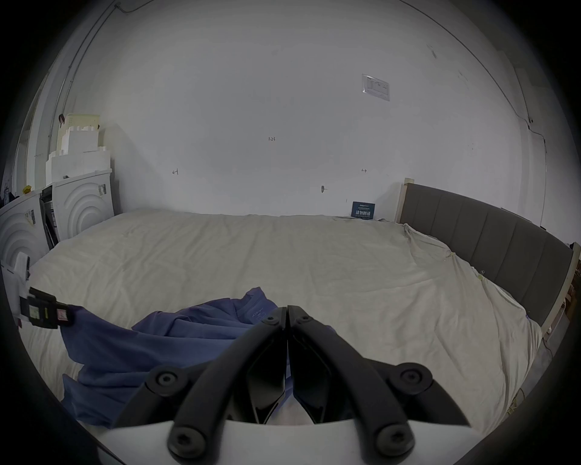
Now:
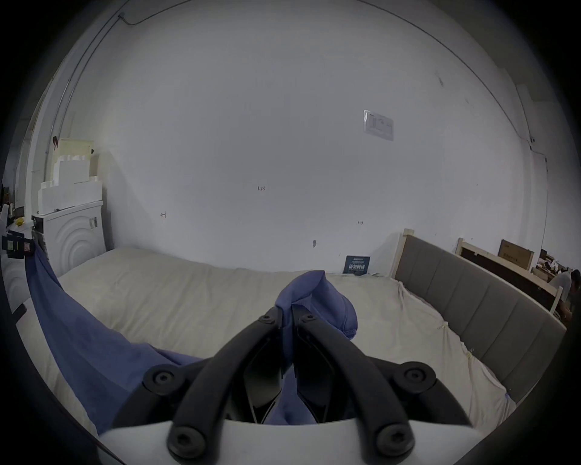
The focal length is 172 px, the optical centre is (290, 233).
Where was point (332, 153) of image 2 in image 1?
[335, 108]
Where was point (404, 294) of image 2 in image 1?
[410, 231]
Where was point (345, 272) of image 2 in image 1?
[353, 216]
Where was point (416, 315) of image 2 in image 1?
[424, 246]
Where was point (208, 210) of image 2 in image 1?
[221, 161]
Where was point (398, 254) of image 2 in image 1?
[400, 202]
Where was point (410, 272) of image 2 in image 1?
[414, 213]
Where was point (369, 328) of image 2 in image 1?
[384, 250]
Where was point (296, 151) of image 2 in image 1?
[302, 106]
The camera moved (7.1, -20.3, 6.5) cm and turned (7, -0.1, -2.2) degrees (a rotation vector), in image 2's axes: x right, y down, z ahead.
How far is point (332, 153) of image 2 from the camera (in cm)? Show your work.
In image 1: (335, 108)
Lens distortion: too large to triangulate
Depth ≈ 89.6 cm
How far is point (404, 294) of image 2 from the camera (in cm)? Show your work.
In image 1: (410, 231)
Lens distortion: too large to triangulate
Depth ≈ 73.4 cm
